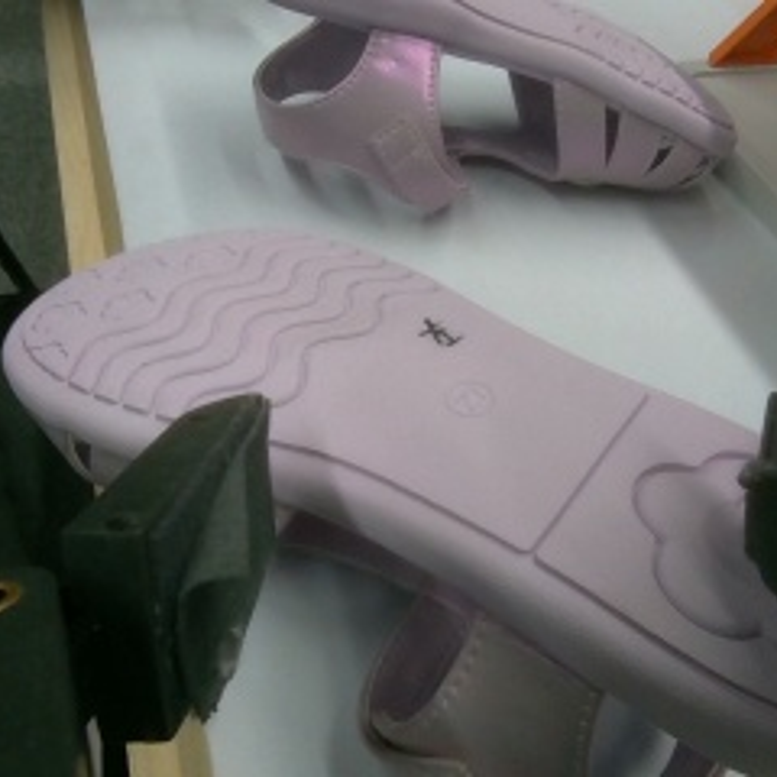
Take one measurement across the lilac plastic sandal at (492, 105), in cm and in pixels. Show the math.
Physical size ≈ 15.3 cm
Endpoints: (257, 105), (720, 105)
Size in the image = 720 - 257 = 463 px
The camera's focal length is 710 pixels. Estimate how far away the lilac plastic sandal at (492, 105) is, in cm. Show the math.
Distance from the camera = focal length × physical size / size in the image = 710 × 15.3 / 463 = 23.5 cm
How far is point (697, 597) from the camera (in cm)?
9.1
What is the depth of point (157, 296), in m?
0.156
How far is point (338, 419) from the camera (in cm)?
11.5
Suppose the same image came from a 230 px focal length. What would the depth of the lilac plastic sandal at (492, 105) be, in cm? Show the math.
Distance from the camera = focal length × physical size / size in the image = 230 × 15.3 / 463 = 7.6 cm
